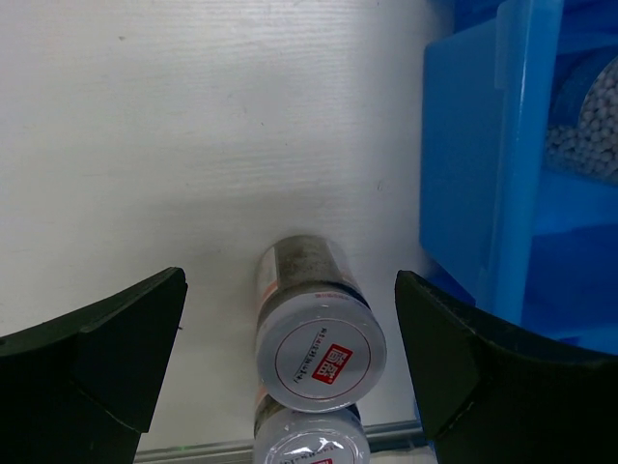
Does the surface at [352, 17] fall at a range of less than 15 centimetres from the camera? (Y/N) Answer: N
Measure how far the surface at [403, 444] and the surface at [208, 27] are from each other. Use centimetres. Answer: Somewhere around 34.6 centimetres.
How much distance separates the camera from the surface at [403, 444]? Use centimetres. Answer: I'd say 32.5 centimetres.
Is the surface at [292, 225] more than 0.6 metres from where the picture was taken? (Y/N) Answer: N
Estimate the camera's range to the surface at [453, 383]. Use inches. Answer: Close to 3.6 inches.
